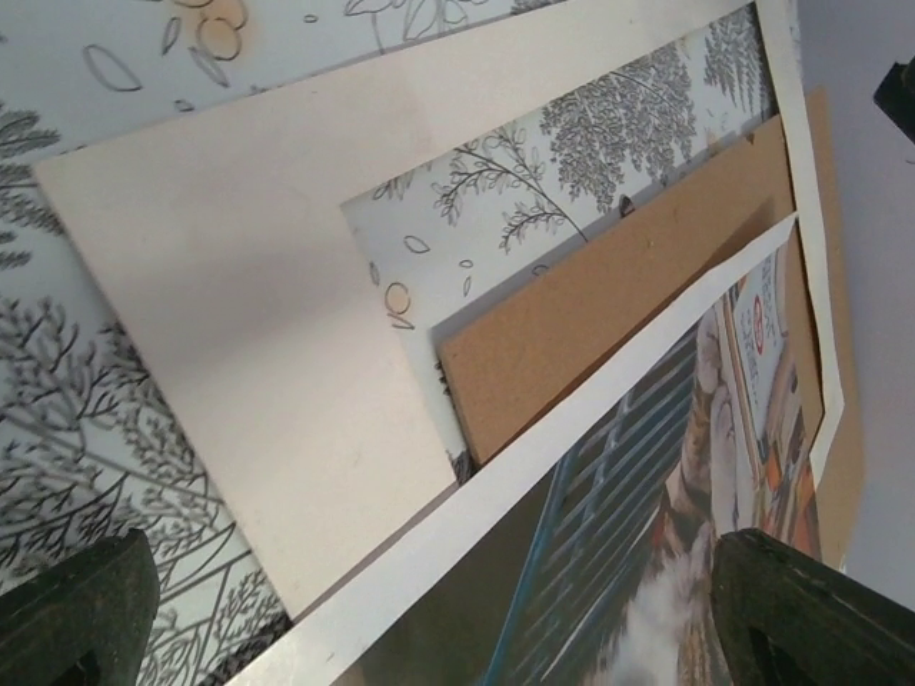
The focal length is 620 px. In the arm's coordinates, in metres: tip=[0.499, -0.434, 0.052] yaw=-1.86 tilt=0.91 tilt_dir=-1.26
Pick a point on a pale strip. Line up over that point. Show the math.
Pale strip: pixel (332, 636)
Going straight down, the gripper lands at: (293, 523)
Offset right in the picture ~ 0.008 m
Offset up in the picture ~ -0.025 m
Picture right, in the arm's axes = (cos(yaw), sin(yaw)) = (cos(-1.86), sin(-1.86)) = (-0.285, -0.958)
Picture up, in the arm's axes = (-sin(yaw), cos(yaw)) = (0.958, -0.285)
Move = offset right * picture right + offset up * picture up = 0.008 * (-0.285, -0.958) + (-0.025) * (0.958, -0.285) = (-0.026, -0.001) m
Target = tip + move = (0.499, -0.434) + (-0.026, -0.001) = (0.473, -0.435) m
Distance to move = sqrt((-0.026)**2 + (-0.001)**2) = 0.026 m
Lined up before moving (within 0.02 m)? 0.026 >= 0.02, so no
